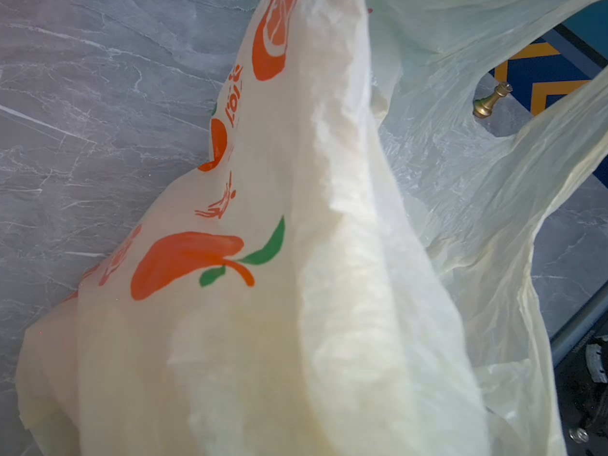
How distant is the spot at (71, 6) from the spot at (576, 448)? Give it in centimetres.
70
Determine the distance from the spot at (240, 6) to the spot at (606, 229). Give it in centimetres.
57
What is the Euclidean distance between the spot at (547, 262) and the spot at (579, 210)? Give it in centimetres.
11
Tell me if the spot at (576, 448) is farther away than the spot at (596, 231).
no
Please compare the spot at (579, 210) and the spot at (71, 6) and say which is nearer to the camera.
spot at (71, 6)
what is distance of the spot at (240, 6) to the camera
Give it in centimetres.
47
Checking: how far is the spot at (547, 262) from my camera right now? Give it in centimetres.
44
